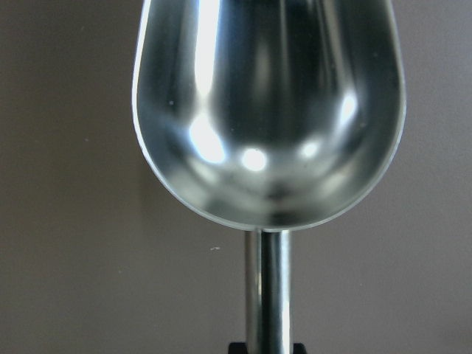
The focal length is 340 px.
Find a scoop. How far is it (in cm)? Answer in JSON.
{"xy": [269, 102], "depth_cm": 13.3}
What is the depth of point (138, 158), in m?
0.20
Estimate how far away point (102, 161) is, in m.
0.20
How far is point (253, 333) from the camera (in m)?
0.12
